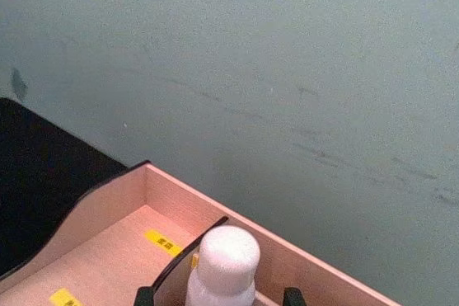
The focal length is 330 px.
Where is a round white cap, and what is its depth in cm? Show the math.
Location: (228, 251)
Edge pixels: (219, 293), (235, 227)
Span in the image = sqrt((235 - 219)**2 + (293 - 227)**2) = 68 px
True span ~ 4.0 cm
Depth = focal length * true span / span in the image = 330 * 4.0 / 68 = 19.4 cm
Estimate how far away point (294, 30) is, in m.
0.310
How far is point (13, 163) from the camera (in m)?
0.548
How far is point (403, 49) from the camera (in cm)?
26.4
